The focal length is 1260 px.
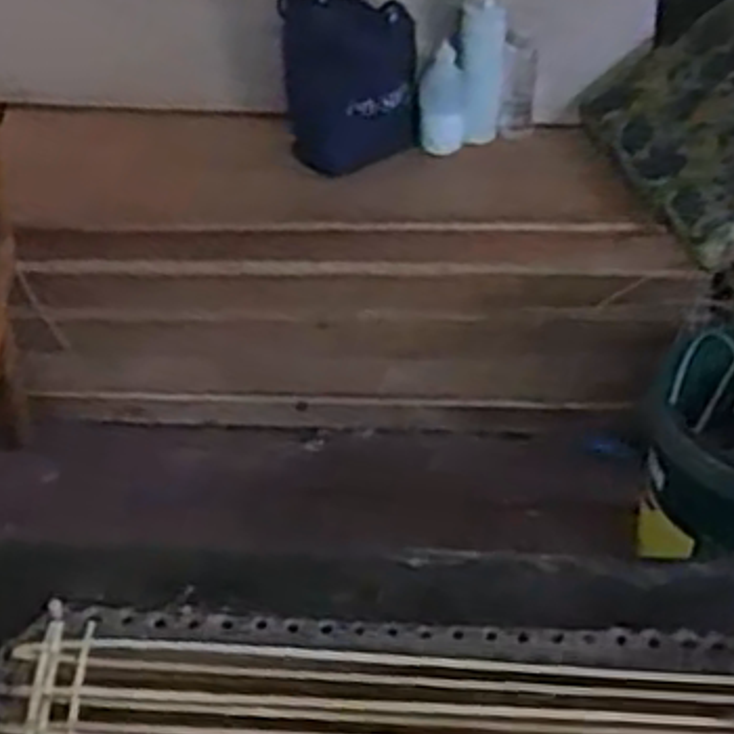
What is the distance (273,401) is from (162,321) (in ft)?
0.651

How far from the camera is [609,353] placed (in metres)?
1.777

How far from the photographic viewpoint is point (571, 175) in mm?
1804

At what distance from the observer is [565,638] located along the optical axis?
48.5 cm

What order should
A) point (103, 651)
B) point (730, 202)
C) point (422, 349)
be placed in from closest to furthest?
point (103, 651) < point (730, 202) < point (422, 349)

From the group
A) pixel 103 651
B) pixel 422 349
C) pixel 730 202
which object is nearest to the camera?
pixel 103 651

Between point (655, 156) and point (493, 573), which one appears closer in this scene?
point (493, 573)

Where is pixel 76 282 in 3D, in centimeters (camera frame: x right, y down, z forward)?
(-40.4, -11.9, 177.7)

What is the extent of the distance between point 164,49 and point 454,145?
477 millimetres

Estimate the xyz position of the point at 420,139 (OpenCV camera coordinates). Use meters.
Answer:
(0.079, -0.336, 1.863)

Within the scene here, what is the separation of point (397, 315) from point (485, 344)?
13.3 cm

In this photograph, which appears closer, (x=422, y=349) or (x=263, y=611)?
(x=263, y=611)

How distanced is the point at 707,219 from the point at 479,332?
36.0 centimetres

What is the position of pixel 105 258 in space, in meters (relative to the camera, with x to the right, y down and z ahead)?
(-0.361, -0.150, 1.766)

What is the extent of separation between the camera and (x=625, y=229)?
173.7cm

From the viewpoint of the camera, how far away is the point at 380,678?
1.554 feet

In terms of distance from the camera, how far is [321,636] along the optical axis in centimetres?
48.4

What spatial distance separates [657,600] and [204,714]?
0.593ft

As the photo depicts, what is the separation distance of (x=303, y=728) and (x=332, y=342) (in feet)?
4.502

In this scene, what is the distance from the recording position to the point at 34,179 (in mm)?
2073

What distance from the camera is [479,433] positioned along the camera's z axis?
1.858 meters

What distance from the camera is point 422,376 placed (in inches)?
72.13

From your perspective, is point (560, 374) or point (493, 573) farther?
point (560, 374)
